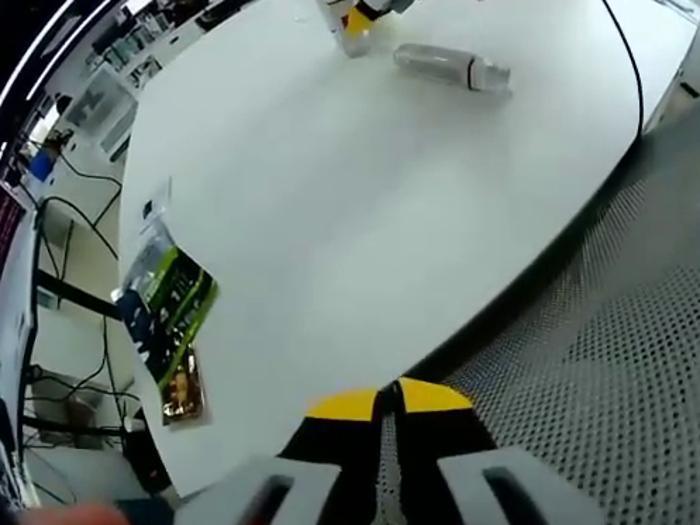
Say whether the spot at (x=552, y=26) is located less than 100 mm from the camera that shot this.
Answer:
no
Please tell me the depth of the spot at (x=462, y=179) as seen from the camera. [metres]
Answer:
0.195 m
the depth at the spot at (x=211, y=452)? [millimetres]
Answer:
180 mm
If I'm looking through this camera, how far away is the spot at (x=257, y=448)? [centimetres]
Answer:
17.1 cm
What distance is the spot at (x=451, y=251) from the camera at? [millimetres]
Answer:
179 mm
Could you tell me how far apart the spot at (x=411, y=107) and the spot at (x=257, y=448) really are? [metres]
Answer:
0.303 m
